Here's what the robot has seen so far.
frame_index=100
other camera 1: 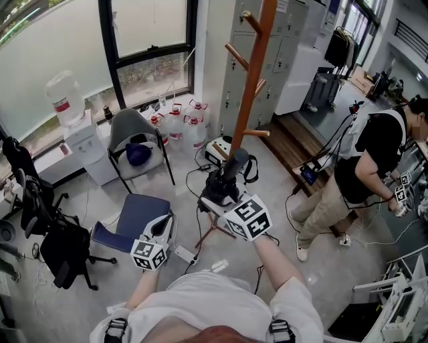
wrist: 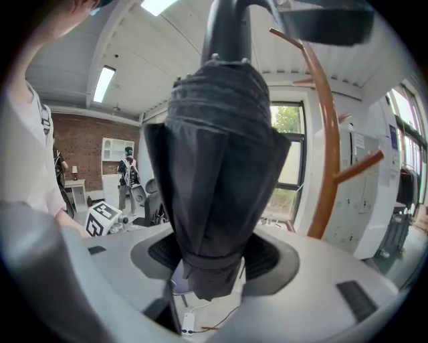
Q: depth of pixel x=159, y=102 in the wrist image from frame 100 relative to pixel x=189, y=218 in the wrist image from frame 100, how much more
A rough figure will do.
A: 220 cm
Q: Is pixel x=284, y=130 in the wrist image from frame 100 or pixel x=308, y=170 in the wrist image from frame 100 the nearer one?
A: pixel x=308, y=170 in the wrist image from frame 100
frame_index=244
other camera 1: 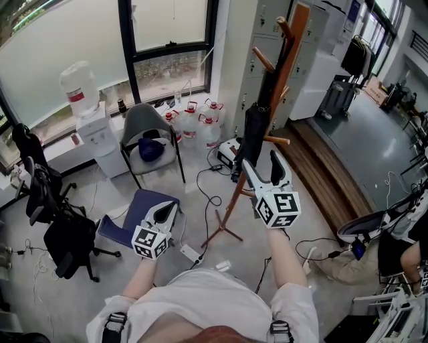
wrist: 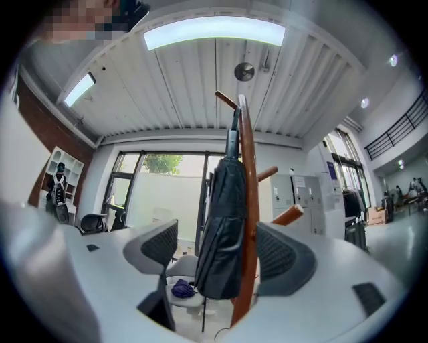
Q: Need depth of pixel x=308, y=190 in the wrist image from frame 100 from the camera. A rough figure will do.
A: 114 cm
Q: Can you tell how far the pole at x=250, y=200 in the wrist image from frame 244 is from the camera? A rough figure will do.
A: 18 cm
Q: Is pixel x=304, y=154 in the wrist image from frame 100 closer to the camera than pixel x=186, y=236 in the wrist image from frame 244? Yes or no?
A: yes
